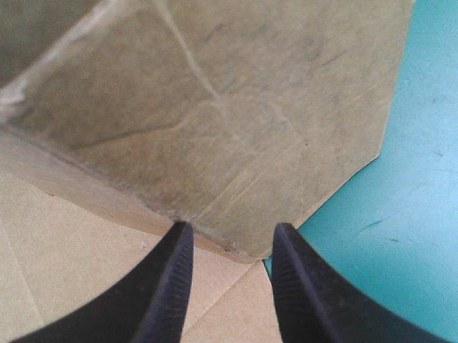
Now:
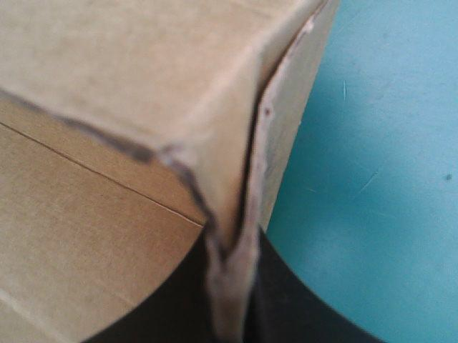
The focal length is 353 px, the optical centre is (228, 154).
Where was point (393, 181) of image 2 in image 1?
out of view
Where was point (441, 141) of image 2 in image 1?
out of view
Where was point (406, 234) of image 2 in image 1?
out of view
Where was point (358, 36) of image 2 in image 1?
out of view
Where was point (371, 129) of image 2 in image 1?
out of view
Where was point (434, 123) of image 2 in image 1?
out of view
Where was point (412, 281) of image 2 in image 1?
out of view
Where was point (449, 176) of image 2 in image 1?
out of view
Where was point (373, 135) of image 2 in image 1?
out of view
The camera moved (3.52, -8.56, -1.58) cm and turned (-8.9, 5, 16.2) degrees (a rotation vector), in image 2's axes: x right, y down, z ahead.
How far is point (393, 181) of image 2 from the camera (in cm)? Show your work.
Match in image 1: out of view, so can't triangulate
Estimated depth ~ 20.9 cm
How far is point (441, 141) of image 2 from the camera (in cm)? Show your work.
Match in image 1: out of view, so can't triangulate
Estimated depth ~ 20.0 cm
